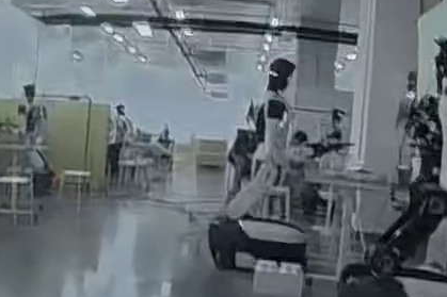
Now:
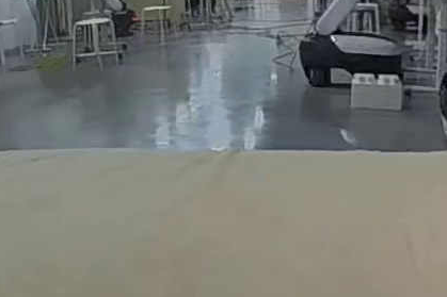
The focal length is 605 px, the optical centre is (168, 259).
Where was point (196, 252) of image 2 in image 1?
out of view
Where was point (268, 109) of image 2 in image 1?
[174, 285]
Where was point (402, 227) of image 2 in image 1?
out of view
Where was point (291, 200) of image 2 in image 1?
out of view
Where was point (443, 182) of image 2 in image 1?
out of view
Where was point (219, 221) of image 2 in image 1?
out of view
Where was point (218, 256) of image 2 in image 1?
out of view
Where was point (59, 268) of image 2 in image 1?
out of view
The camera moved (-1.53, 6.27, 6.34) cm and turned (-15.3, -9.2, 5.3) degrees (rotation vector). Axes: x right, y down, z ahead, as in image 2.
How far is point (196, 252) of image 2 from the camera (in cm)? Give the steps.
In image 1: out of view, so can't triangulate
Depth by eye ≈ 78.8 cm
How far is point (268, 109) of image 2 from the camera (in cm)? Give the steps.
In image 1: (174, 285)
Lens distortion: too large to triangulate
Depth by eye ≈ 369.6 cm
